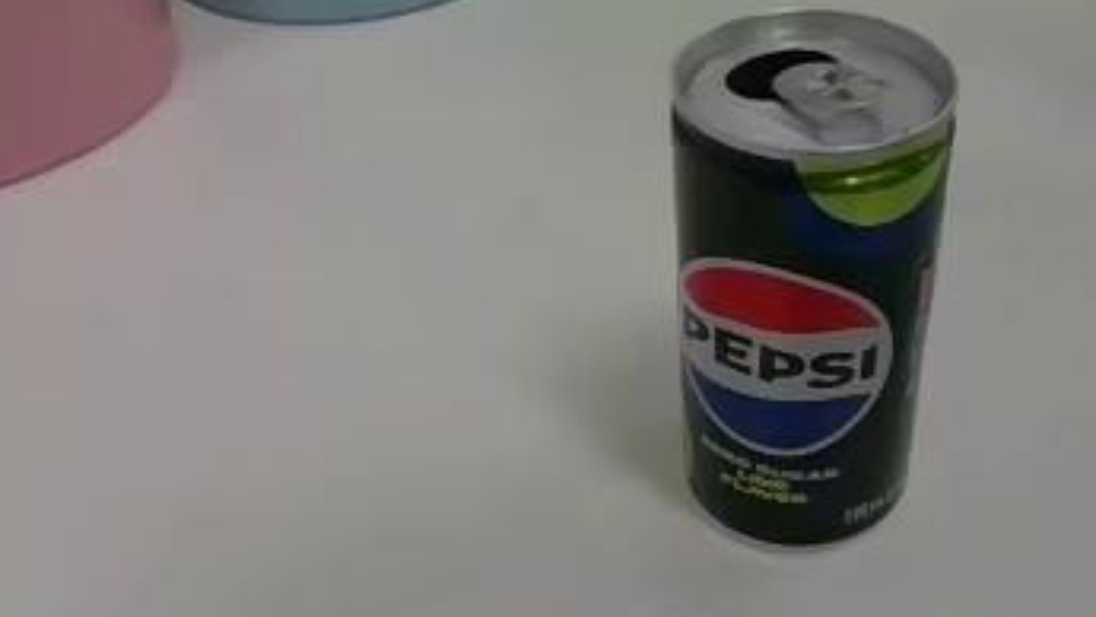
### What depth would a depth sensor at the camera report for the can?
226 mm.

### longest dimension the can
112 mm.

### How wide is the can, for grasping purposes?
49 mm.

